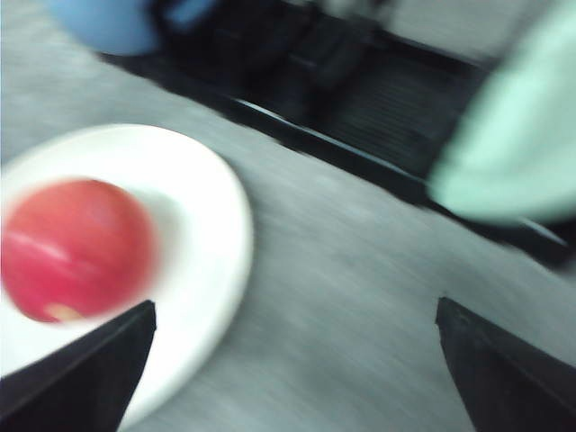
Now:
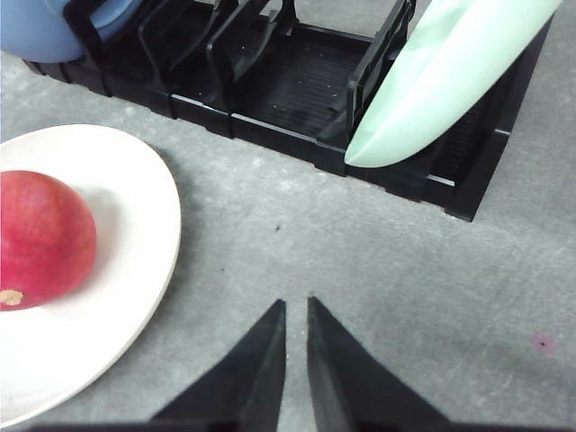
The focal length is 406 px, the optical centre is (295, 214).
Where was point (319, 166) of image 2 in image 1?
[398, 194]
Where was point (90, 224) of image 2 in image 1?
[155, 238]
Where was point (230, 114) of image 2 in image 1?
[306, 130]
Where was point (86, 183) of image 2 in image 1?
[147, 186]
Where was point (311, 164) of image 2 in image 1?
[391, 192]
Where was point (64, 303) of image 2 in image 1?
hidden
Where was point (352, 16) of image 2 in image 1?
[441, 28]
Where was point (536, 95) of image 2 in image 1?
out of view
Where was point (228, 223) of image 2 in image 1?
[294, 248]
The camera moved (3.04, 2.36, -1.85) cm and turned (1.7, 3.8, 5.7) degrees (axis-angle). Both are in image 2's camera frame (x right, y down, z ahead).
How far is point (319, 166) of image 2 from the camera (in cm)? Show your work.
In image 1: (398, 194)
Lens distortion: small
Without the rotation = (398, 194) rotated by (-1.7, -3.8, -5.7) degrees = (368, 198)
Parallax in x = 368 - 319 = 49 px
Pixels from centre = 368 - 295 = 73 px
Depth = (focal length × move right - pixels from centre × move ahead) / parallax = (406 × 3.04 - 73 × (-1.85)) / 49 = (1234.24 - (-135.05)) / 49 = 1369.29 / 49 = 27.9 cm
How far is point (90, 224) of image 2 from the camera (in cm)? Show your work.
In image 1: (155, 238)
Lens distortion: small
Without the rotation = (155, 238) rotated by (-1.7, -3.8, -5.7) degrees = (128, 266)
Parallax in y = 266 - 224 = 42 px
Pixels from centre = 266 - 214 = 52 px
Depth = (focal length × move down - pixels from centre × move ahead) / parallax = (406 × 2.36 - 52 × (-1.85)) / 42 = (958.16 - (-96.2)) / 42 = 1054.36 / 42 = 25.1 cm
